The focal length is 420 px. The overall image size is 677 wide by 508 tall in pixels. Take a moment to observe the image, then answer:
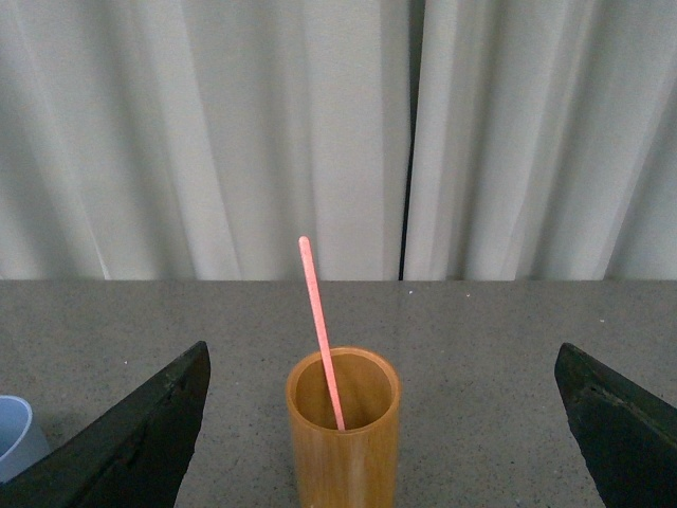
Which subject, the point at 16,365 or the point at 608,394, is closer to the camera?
the point at 608,394

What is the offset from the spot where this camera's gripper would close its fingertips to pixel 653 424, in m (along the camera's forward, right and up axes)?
(-0.028, 0.046, -0.006)

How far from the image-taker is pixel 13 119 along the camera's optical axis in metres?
0.560

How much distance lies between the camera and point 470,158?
23.23 inches

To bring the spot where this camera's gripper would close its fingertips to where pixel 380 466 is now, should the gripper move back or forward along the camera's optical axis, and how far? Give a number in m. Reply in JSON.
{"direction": "forward", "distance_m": 0.183}

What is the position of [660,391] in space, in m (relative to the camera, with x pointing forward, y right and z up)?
(0.448, 0.345, -0.142)

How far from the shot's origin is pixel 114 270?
0.645 meters

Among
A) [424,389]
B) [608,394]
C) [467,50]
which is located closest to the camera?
[608,394]

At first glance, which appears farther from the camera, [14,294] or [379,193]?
[14,294]

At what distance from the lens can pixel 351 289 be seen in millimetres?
618

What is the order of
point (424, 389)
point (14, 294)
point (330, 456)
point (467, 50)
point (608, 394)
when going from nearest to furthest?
point (608, 394) → point (330, 456) → point (424, 389) → point (467, 50) → point (14, 294)

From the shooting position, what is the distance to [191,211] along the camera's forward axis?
0.601 metres

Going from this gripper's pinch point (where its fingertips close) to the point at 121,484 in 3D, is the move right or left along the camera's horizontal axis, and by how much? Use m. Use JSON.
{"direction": "left", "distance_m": 0.043}

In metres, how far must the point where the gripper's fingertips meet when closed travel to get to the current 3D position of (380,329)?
0.448

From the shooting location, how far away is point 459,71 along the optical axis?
19.40 inches

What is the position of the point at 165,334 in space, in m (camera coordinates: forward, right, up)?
(0.536, -0.222, -0.097)

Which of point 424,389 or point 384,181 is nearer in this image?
point 424,389

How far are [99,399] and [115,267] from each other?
253 mm

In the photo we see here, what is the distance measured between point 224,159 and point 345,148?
0.510ft

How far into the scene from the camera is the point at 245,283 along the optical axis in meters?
0.635

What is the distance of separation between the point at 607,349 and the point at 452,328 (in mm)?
184

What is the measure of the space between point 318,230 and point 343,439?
1.258ft

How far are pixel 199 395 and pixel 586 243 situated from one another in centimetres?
66.4

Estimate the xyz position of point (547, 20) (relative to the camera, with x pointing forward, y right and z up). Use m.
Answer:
(0.459, 0.229, 0.263)

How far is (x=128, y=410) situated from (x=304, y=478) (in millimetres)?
258

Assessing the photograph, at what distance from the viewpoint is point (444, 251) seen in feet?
2.062

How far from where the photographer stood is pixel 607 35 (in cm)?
49.8
